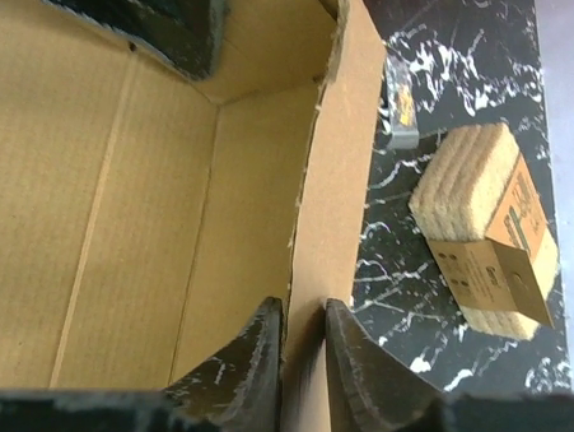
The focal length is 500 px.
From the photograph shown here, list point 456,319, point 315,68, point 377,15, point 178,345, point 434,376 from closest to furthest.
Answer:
point 315,68 → point 178,345 → point 377,15 → point 434,376 → point 456,319

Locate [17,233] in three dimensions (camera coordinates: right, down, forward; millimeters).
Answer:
(-92, 6, 174)

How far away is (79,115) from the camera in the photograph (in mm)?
193

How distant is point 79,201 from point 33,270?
30 mm

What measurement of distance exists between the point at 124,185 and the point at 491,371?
38.7 centimetres

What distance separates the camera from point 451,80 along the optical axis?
0.417m

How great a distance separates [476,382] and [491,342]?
4.7 cm

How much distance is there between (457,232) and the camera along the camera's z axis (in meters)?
0.345

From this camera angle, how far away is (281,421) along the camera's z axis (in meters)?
0.120

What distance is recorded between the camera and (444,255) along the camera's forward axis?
0.366 metres

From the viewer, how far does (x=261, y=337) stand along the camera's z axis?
0.109m

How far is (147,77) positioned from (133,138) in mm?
27

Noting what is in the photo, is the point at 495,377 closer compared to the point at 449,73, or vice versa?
the point at 449,73

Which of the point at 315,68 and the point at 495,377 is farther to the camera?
the point at 495,377

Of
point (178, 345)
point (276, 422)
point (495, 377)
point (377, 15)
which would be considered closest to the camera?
point (276, 422)

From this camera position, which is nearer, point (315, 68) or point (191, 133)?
point (315, 68)

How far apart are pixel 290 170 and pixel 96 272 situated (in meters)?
0.085

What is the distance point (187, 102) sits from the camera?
0.743ft

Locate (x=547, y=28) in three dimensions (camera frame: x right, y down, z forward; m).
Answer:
(0.301, -0.216, 0.572)

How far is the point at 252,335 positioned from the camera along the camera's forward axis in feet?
0.362

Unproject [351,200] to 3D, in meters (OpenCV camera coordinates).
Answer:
(0.022, -0.005, 0.165)

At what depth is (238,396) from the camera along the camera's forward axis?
7.7cm

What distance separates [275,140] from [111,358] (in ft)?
0.360
